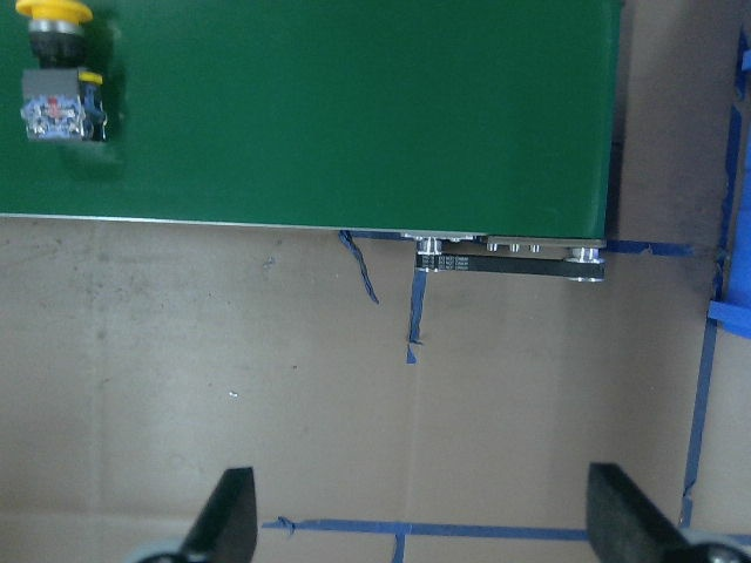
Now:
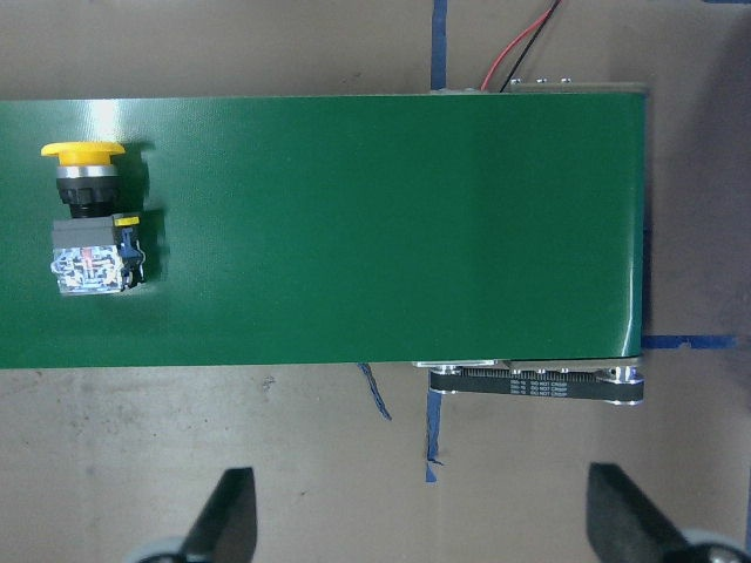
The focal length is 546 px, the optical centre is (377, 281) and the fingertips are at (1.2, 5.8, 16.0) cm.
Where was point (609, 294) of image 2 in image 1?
[580, 174]
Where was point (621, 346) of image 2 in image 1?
[587, 226]
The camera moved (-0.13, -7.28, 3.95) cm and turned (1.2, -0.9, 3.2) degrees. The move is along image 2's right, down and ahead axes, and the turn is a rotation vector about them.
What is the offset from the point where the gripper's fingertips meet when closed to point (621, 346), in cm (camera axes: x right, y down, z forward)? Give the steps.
Match in image 1: (587, 226)
Lens distortion: small
With the camera's turn undone = (587, 226) rotated by (-1.2, 0.9, -3.2) degrees = (593, 225)
Shift in y = 225 − 346 = -121 px
Pixels from centre = 225 − 281 = -56 px
Depth = (focal length × move down − pixels from centre × move ahead) / shift = (546 × (-7.28) − (-56) × 3.95) / (-121) = (-3974.88 − (-221.2)) / (-121) = -3753.68 / (-121) = 31.0 cm
Right of the camera = (x − centre x) × depth / focal length = (621 − 377) × 31.0 / 546 = 13.9 cm
Down from the camera = (y − centre y) × depth / focal length = (346 − 281) × 31.0 / 546 = 3.7 cm
From the fingertips = (right, down, depth) − fingertips = (13.9, 3.7, 31.0) − (1.2, 5.8, 16.0) = (12.7, -2.1, 15.0) cm
Between the fingers? no
